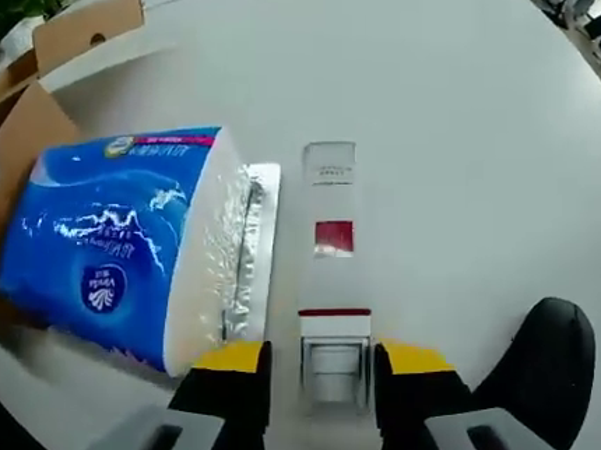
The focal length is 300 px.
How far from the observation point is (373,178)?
0.529ft

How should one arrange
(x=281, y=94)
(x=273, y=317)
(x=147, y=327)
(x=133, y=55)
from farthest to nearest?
(x=133, y=55)
(x=281, y=94)
(x=273, y=317)
(x=147, y=327)

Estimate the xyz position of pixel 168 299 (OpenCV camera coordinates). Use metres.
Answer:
(-0.041, 0.023, 0.082)

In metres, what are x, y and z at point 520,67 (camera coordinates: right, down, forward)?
(0.213, -0.151, 0.196)

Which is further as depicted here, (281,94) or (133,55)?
(133,55)

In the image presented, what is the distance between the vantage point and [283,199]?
163 millimetres

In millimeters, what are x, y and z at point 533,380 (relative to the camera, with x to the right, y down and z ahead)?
(103, 72, 87)

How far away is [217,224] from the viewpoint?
0.114 meters

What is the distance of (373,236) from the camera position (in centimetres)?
14.8

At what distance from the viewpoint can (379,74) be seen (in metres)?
0.197

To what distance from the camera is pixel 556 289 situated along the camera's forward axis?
120 mm

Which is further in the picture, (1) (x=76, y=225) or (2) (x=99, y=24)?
(2) (x=99, y=24)

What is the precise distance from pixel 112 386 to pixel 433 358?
0.170 metres

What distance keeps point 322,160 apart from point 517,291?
0.127 metres

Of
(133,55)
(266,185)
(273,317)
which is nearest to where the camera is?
(273,317)

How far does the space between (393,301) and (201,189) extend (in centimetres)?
9.9

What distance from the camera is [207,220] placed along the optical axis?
106 mm

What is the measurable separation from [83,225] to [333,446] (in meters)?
0.144

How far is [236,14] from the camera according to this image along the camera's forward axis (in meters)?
0.270

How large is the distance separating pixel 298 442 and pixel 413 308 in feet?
0.281

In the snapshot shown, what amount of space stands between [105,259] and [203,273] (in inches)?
1.46

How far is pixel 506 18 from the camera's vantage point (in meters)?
0.239

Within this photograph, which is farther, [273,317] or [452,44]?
[452,44]
